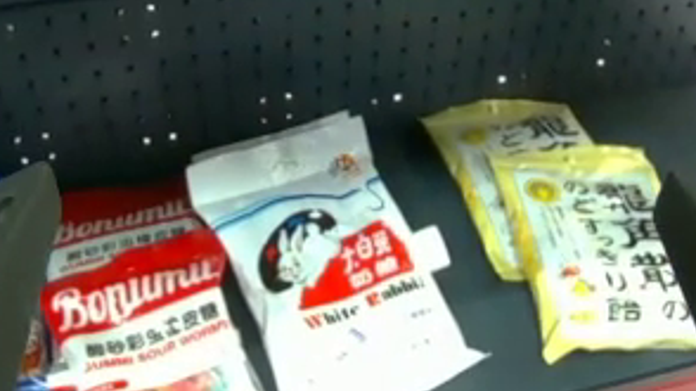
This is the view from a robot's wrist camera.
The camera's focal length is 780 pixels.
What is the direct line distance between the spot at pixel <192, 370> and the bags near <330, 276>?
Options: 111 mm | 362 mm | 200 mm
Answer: 111 mm
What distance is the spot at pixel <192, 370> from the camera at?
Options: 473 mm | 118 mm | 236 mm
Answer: 473 mm
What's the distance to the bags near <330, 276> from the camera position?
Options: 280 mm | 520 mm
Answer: 520 mm
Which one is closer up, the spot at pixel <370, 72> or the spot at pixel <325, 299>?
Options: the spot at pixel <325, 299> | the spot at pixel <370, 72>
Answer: the spot at pixel <325, 299>
